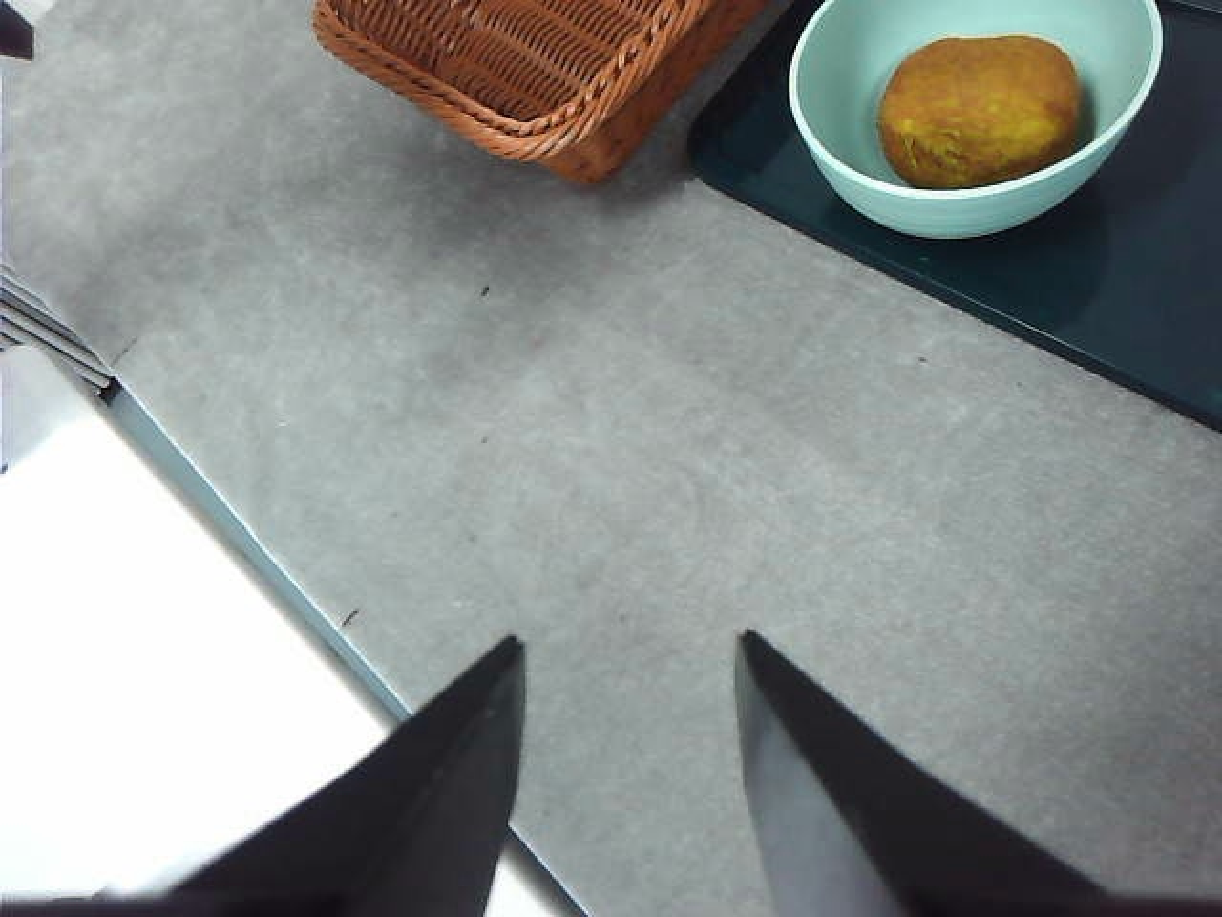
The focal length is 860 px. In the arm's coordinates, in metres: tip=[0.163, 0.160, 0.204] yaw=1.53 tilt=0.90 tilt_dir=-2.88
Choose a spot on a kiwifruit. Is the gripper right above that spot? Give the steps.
Kiwifruit: pixel (978, 113)
Where the gripper would land: (820, 795)
Gap right in the picture ≈ 0.082 m
Gap up in the picture ≈ 0.216 m
Picture right, in the arm's axes = (cos(yaw), sin(yaw)) = (cos(1.53), sin(1.53)) = (0.041, 0.999)
Picture up, in the arm's axes = (-sin(yaw), cos(yaw)) = (-0.999, 0.041)
Move = gap right × picture right + gap up × picture up = 0.082 × (0.041, 0.999) + 0.216 × (-0.999, 0.041) = (-0.212, 0.091) m
New position = tip + move = (0.163, 0.160) + (-0.212, 0.091) = (-0.049, 0.251) m
Distance to move = √((-0.212)² + 0.091²) = 0.231 m
Lined up (within 0.02 m)? 0.231 ≥ 0.02, so no
